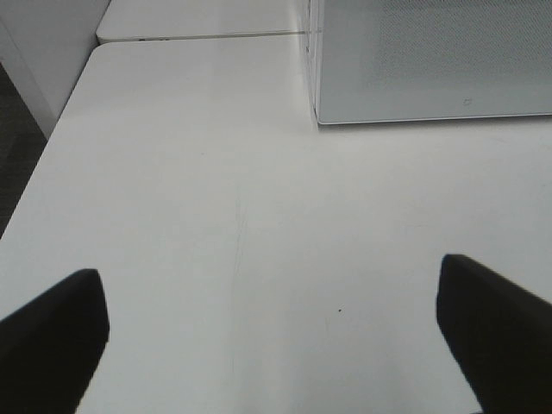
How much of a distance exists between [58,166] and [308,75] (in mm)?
359

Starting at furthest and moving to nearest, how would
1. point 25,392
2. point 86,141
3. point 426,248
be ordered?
point 86,141 → point 426,248 → point 25,392

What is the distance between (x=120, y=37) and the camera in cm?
72.8

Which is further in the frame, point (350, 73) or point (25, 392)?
point (350, 73)

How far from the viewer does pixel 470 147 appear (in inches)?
19.99

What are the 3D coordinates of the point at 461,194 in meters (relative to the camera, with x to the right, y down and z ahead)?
(0.201, 0.007, 0.462)

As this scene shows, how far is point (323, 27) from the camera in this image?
0.43 m

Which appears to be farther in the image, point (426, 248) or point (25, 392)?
point (426, 248)

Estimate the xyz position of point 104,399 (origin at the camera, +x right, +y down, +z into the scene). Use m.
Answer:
(-0.134, 0.168, 0.340)

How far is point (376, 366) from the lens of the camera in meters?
0.35

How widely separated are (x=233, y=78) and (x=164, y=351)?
0.41 m

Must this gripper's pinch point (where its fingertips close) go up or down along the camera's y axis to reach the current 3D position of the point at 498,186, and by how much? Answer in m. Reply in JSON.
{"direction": "up", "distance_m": 0.033}

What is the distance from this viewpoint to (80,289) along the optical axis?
106 mm

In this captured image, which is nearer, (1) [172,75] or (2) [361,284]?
(2) [361,284]

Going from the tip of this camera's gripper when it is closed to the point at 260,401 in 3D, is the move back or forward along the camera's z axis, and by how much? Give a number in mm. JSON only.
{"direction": "forward", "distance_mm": 213}

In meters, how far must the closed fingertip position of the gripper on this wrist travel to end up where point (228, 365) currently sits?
0.26

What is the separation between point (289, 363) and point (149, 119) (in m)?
0.37

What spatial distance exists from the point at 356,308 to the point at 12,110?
1.93 m

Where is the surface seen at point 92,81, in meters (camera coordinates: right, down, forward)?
(-0.274, -0.161, 0.648)

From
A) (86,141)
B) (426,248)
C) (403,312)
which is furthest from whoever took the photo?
(86,141)

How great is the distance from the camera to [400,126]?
540 millimetres

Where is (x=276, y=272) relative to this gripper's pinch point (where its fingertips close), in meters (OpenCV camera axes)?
(0.002, 0.049, 0.289)

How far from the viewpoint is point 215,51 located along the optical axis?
687mm

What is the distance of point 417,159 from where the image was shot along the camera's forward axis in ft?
1.64

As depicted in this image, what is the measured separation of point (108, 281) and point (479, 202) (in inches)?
15.22

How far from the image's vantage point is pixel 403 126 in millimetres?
539

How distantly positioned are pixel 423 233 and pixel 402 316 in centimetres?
9.6
